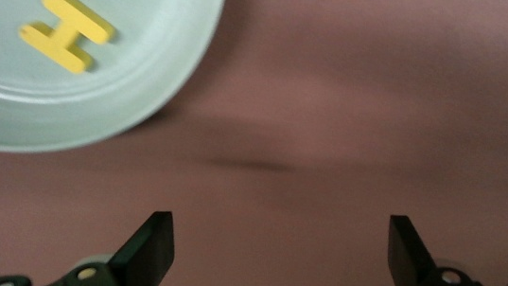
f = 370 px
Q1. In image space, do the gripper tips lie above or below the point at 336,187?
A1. below

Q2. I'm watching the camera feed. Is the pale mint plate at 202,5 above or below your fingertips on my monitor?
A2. above

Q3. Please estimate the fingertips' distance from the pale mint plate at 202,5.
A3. 10.9 cm

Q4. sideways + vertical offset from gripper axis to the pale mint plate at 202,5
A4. left: 3.6 cm, up: 10.2 cm

